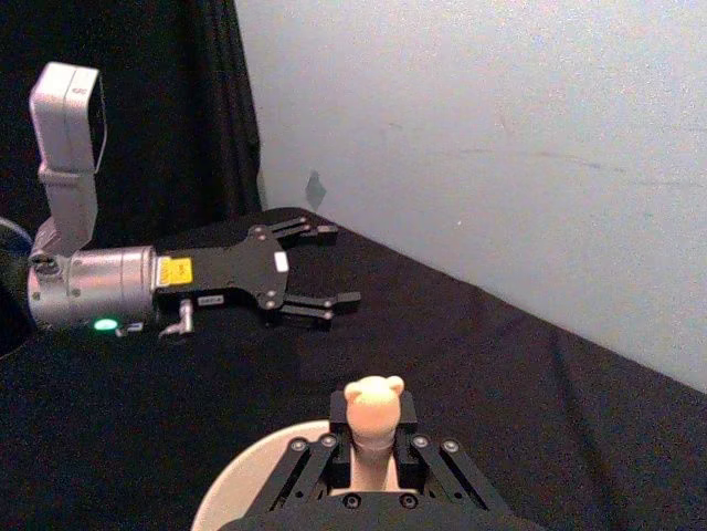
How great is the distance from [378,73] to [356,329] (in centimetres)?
34.5

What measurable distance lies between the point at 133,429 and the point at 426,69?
48.8 centimetres

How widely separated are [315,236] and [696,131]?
1.019ft

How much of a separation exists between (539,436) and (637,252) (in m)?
0.191

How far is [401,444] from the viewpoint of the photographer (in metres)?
0.137

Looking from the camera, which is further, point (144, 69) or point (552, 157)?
point (144, 69)

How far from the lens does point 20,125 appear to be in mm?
729

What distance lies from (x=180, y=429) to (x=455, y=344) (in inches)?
10.72

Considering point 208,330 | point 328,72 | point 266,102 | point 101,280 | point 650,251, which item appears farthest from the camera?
point 266,102

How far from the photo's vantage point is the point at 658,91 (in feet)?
1.130

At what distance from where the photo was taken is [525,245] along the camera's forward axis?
48.4 cm

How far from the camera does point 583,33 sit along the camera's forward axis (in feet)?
1.227

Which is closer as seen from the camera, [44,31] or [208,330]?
[208,330]

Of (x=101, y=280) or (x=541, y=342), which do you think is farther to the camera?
(x=541, y=342)

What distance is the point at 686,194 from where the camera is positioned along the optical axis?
1.149ft

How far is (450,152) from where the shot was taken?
0.529m

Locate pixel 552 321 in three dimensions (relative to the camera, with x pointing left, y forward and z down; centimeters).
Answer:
(-22.6, 48.4, 6.2)

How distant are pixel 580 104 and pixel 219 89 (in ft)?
2.253

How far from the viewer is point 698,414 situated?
0.353m

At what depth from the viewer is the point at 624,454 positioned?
12.72 inches

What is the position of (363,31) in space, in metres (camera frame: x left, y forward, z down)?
(-0.018, 0.581, -0.315)

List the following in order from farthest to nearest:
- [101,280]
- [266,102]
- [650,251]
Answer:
[266,102] → [650,251] → [101,280]

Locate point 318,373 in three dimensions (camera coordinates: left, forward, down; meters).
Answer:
(0.031, 0.423, 0.104)
